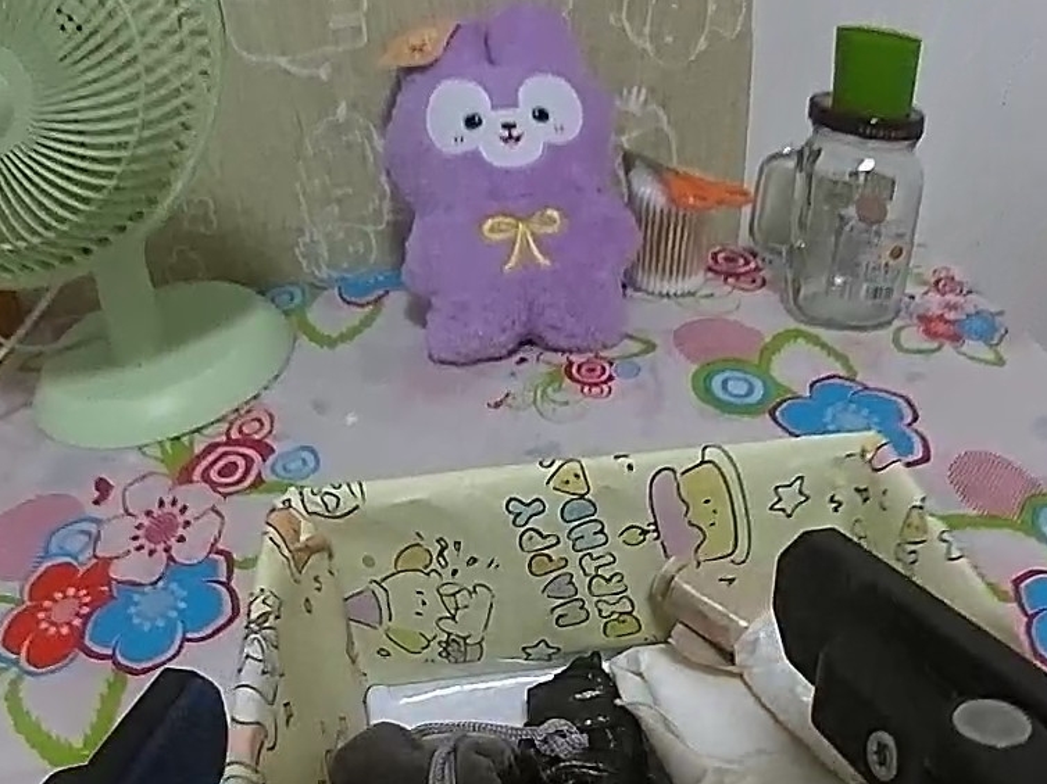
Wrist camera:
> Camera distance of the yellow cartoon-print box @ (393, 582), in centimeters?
26.2 cm
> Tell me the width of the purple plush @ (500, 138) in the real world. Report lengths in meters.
0.123 m
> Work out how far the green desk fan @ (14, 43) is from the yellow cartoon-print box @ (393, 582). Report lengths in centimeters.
26.4 cm
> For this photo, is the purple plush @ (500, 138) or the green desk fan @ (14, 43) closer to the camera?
the green desk fan
